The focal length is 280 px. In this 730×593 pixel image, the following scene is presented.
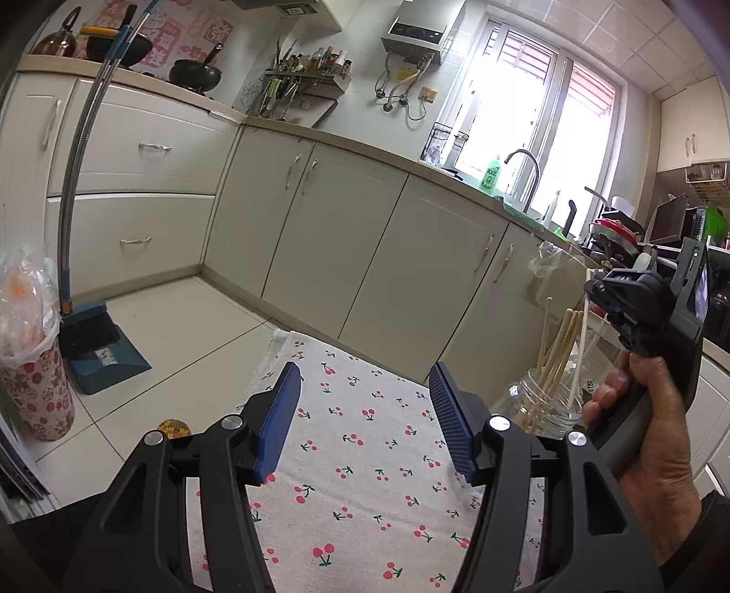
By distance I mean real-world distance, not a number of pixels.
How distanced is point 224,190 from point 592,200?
2.011 m

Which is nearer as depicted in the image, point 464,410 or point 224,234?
point 464,410

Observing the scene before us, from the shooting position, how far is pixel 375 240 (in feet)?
3.166

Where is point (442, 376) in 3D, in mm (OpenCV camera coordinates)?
(33, 33, 109)

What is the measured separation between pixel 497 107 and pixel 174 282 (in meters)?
1.996

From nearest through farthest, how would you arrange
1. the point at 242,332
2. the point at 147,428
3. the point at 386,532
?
the point at 386,532
the point at 147,428
the point at 242,332

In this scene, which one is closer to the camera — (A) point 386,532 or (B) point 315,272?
(A) point 386,532

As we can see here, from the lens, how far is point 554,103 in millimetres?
1131

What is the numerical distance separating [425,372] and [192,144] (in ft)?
4.109

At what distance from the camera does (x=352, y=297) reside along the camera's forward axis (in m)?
1.038

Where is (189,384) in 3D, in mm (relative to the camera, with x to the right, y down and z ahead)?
(-498, 251, 666)

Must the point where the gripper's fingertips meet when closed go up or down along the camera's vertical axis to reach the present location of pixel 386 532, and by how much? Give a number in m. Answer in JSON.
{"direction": "down", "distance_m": 0.130}

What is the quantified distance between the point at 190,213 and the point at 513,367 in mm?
1416

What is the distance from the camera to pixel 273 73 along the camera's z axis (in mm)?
1227

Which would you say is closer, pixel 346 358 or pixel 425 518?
pixel 425 518

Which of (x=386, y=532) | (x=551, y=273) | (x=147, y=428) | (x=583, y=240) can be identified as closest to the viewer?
(x=386, y=532)

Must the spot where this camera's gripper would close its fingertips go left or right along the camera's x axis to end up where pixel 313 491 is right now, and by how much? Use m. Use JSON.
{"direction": "left", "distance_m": 0.034}

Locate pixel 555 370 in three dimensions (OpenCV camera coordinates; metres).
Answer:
(0.173, 0.066, 0.204)

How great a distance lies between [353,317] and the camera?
1.056m

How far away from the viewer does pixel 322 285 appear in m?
1.058

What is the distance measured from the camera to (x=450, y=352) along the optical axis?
983 mm

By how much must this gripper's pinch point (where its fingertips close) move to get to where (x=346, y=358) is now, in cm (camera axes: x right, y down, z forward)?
(-2.0, 4.0, 20.4)

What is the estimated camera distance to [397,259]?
96.0cm

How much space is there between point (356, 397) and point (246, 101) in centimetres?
180.9

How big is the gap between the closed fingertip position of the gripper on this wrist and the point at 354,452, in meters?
0.125

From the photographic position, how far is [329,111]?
1384 mm

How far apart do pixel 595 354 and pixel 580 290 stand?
208 mm
